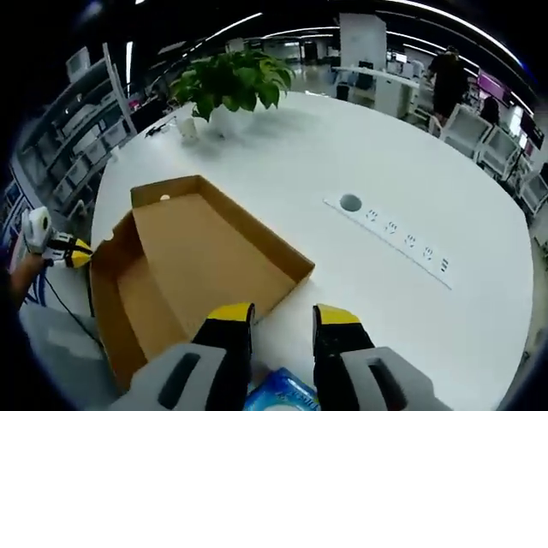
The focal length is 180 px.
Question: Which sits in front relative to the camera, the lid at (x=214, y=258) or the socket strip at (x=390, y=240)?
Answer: lid

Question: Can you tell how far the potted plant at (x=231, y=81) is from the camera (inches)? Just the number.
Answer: 14.2

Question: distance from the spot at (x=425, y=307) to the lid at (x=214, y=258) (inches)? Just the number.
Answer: 12.4

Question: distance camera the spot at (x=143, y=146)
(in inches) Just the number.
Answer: 28.1

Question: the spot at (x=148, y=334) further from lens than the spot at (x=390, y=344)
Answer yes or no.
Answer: Yes

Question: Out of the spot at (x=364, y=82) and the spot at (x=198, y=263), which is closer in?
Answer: spot at (x=198, y=263)

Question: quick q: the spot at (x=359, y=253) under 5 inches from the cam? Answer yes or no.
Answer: No

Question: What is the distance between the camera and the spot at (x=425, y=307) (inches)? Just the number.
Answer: 7.1

